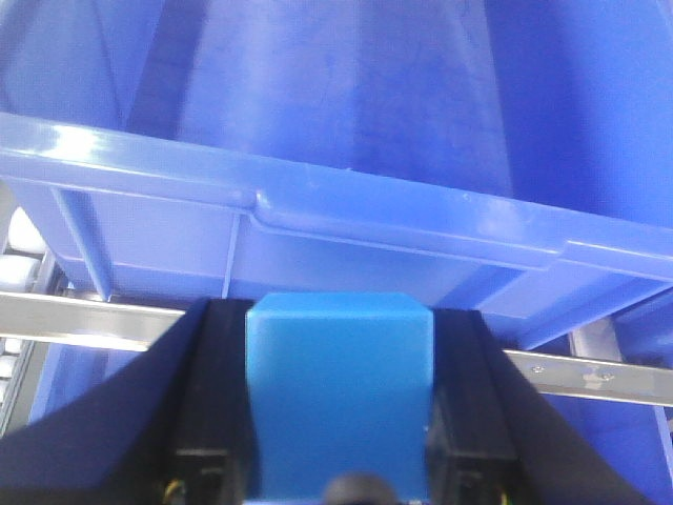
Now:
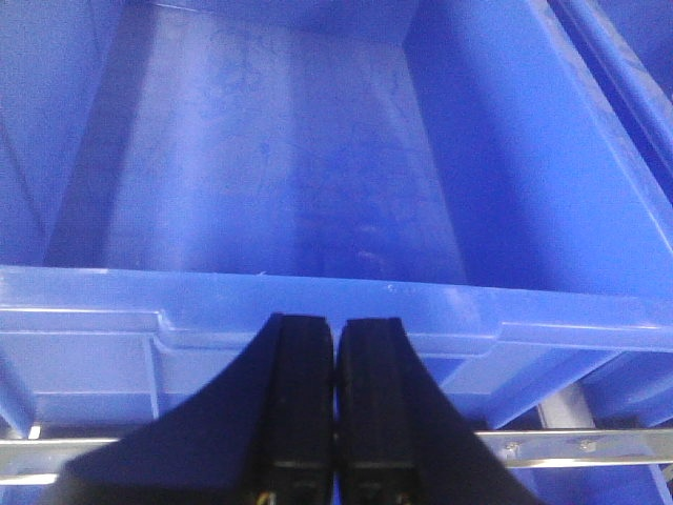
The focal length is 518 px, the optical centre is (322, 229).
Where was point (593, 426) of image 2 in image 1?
[620, 360]
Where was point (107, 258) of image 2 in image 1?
hidden
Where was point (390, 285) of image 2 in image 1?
[466, 194]
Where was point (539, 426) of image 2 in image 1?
[569, 354]
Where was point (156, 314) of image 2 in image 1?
[254, 191]
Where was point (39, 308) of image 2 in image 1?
[158, 174]
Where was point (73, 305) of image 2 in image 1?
[186, 175]
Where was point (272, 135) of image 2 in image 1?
[338, 47]
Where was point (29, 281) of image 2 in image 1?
[149, 150]
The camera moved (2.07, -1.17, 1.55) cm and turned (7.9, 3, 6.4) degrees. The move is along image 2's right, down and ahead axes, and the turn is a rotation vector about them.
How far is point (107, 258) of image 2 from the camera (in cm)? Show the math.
Same point in image 1: hidden, so can't triangulate
Depth by eye ≈ 36.1 cm
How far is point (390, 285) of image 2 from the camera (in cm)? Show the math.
Same point in image 1: (466, 194)
Lens distortion: small
With the camera's turn undone = (466, 194) rotated by (-7.9, -3, -6.4) degrees = (436, 251)
Shift in x = 436 − 390 = 46 px
Pixels from centre = 436 − 322 = 114 px
Depth = (focal length × move right − pixels from centre × move ahead) ÷ shift = (518 × 2.07 − 114 × 1.55) ÷ 46 = (1072.26 − 176.7) ÷ 46 = 895.56 ÷ 46 = 19.5 cm
